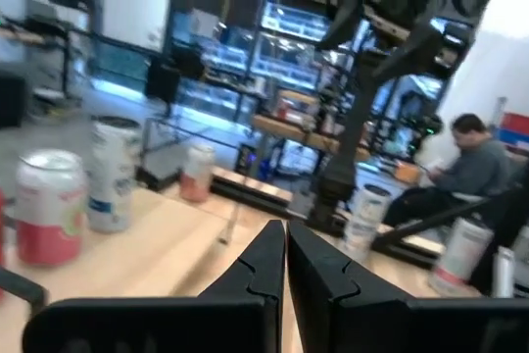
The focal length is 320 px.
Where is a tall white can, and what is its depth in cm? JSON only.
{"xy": [118, 133], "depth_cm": 40.1}
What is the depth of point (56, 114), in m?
3.729
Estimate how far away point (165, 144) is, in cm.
376.5
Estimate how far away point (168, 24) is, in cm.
453.2
